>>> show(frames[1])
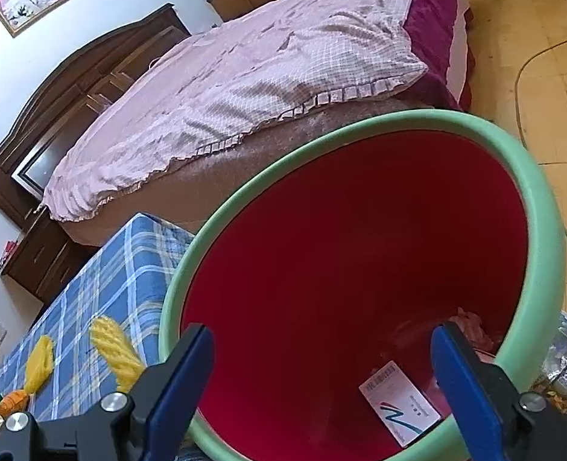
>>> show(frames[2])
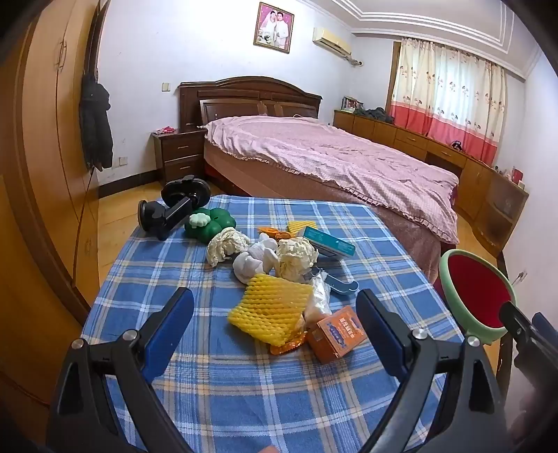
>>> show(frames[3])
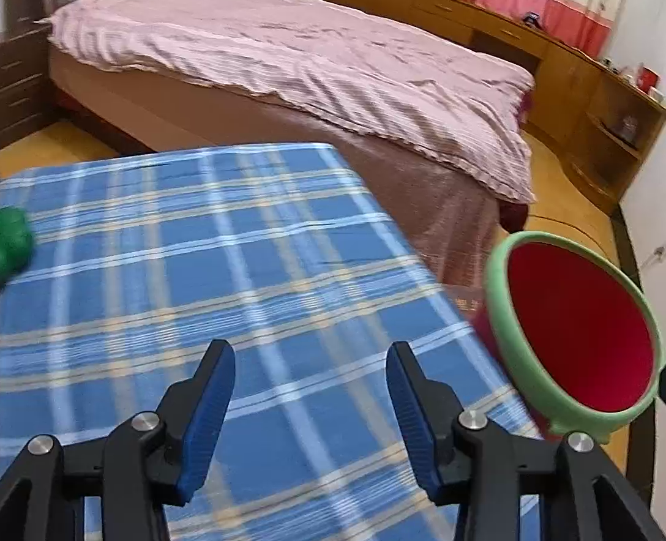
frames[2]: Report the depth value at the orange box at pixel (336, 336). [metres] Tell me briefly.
0.194 meters.
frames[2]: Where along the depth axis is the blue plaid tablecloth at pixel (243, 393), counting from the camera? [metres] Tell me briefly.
About 0.170 meters from the camera.
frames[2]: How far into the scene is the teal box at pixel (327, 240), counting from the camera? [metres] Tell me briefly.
Looks like 0.313 meters.
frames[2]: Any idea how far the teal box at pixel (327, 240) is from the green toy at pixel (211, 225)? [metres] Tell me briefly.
Just about 0.198 meters.
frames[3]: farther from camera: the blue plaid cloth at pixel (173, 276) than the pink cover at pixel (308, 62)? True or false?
False
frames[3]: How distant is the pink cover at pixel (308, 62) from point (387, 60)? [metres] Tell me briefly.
About 0.379 meters, straight-line.
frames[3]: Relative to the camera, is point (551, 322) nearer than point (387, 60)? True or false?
True
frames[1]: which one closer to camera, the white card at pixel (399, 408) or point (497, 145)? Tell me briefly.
Going with point (497, 145).
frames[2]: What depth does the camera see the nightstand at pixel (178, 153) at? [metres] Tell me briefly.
1.629 meters or so.
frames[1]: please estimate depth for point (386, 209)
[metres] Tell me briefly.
0.297 meters or so.
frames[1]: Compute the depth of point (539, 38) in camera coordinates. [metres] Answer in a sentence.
I'd say 1.174 meters.
